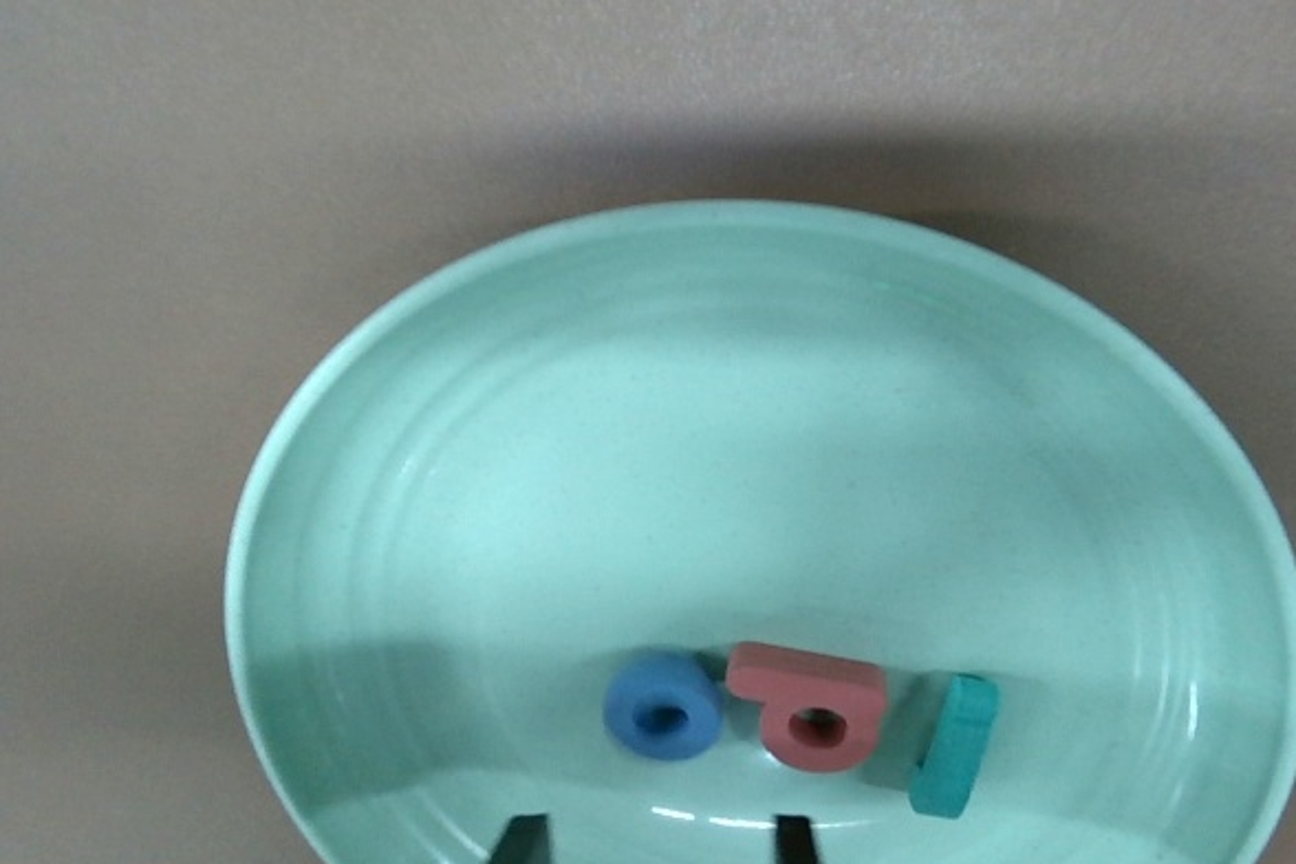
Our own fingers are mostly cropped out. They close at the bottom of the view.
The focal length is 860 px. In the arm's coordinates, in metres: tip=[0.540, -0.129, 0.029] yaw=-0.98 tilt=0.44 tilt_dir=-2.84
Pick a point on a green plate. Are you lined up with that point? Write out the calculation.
Green plate: at (702, 428)
Spot straight below the gripper: (680, 763)
Offset right in the picture ≈ 0.006 m
Offset up in the picture ≈ 0.078 m
Picture right, in the arm's axes = (cos(yaw), sin(yaw)) = (cos(-0.98), sin(-0.98)) = (0.557, -0.830)
Picture up, in the arm's axes = (-sin(yaw), cos(yaw)) = (0.830, 0.557)
Move = offset right × picture right + offset up × picture up = 0.006 × (0.557, -0.830) + 0.078 × (0.830, 0.557) = (0.068, 0.038) m
Goal = tip + move = (0.540, -0.129) + (0.068, 0.038) = (0.608, -0.091) m
Length of the move = √(0.068² + 0.038²) = 0.078 m
Lined up (within 0.02 m)? 0.078 ≥ 0.02, so no
